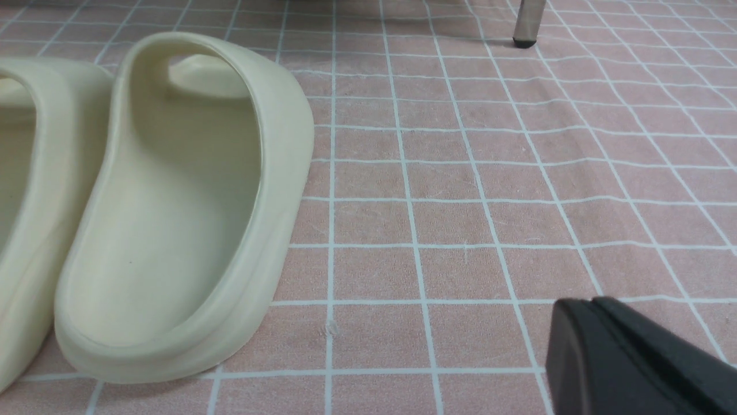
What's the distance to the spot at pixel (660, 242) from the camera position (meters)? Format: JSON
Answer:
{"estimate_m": 0.319}
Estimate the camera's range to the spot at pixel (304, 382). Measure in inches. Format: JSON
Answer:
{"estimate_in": 9.5}
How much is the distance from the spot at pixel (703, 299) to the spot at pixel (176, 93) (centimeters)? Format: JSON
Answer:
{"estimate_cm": 34.5}
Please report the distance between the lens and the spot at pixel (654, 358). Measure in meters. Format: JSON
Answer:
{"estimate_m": 0.091}
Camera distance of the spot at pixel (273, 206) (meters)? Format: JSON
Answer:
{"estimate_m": 0.273}
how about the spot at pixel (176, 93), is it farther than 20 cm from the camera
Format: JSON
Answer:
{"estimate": true}
